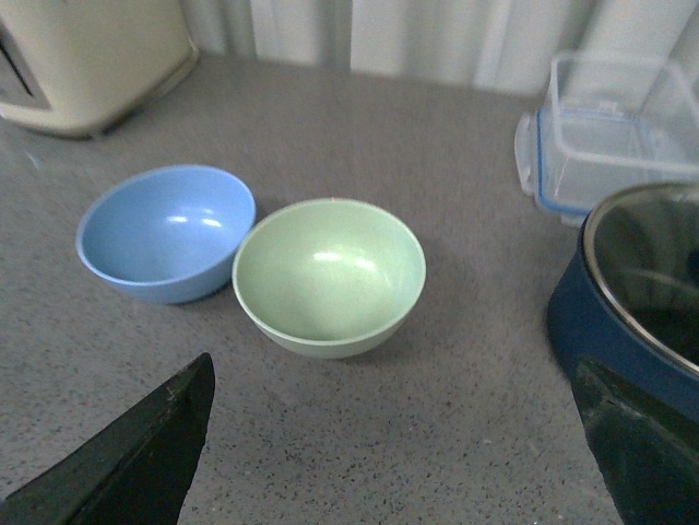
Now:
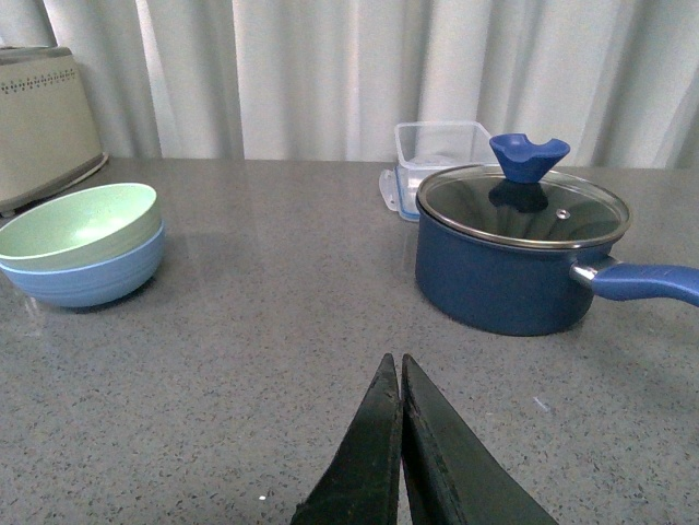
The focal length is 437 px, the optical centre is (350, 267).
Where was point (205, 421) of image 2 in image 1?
[286, 499]
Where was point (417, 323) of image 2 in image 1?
[539, 395]
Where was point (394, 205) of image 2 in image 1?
[531, 183]
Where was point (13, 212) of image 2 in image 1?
[100, 134]
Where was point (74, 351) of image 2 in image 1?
[157, 361]
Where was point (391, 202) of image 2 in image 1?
[527, 179]
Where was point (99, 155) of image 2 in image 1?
[189, 50]
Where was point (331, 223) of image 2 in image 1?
[447, 200]
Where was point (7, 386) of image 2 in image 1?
[94, 398]
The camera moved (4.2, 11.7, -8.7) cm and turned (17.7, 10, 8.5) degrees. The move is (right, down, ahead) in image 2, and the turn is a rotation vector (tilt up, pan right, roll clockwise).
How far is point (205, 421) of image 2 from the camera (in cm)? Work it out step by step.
In image 1: (286, 499)
Lens distortion: small
With the camera's turn undone = (286, 499) rotated by (-17.7, -10, -8.5) degrees = (235, 747)
Parallax in y = 747 − 421 = 326 px
Pixels from centre = 747 − 267 = 480 px
Depth = (focal length × move down − pixels from centre × move ahead) ÷ parallax = (437 × 11.7 − 480 × (-8.7)) ÷ 326 = (5112.9 − (-4176)) ÷ 326 = 9288.9 ÷ 326 = 28.5 cm
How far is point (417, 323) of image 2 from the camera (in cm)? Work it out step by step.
In image 1: (539, 395)
Lens distortion: small
With the camera's turn undone = (539, 395) rotated by (-17.7, -10, -8.5) degrees = (501, 518)
Parallax in y = 518 − 323 = 195 px
Pixels from centre = 518 − 267 = 251 px
Depth = (focal length × move down − pixels from centre × move ahead) ÷ parallax = (437 × 11.7 − 251 × (-8.7)) ÷ 195 = (5112.9 − (-2183.7)) ÷ 195 = 7296.6 ÷ 195 = 37.4 cm
